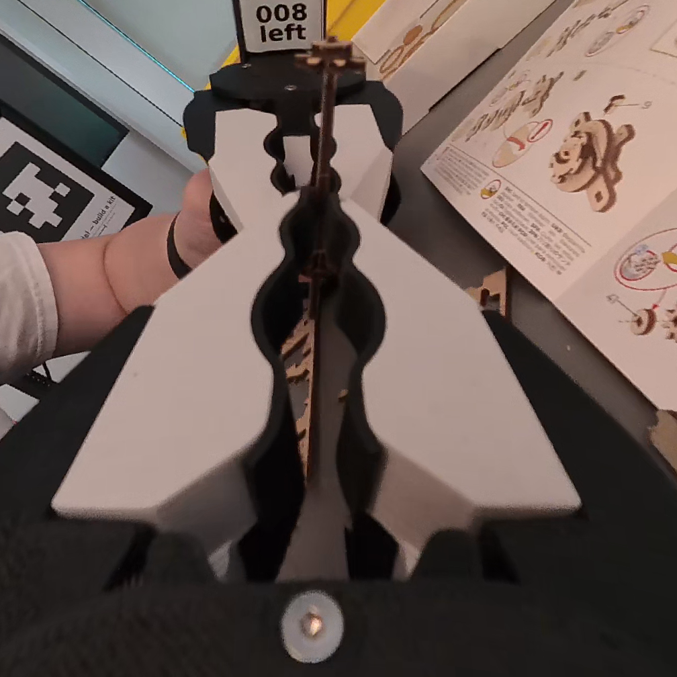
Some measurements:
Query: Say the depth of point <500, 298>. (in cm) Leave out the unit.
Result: 18.3
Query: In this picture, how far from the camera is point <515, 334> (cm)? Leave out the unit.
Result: 9.2
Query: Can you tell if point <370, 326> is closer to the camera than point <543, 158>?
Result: Yep.
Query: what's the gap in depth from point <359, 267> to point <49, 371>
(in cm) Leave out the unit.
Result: 96.8
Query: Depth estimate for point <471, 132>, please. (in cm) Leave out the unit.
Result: 24.6
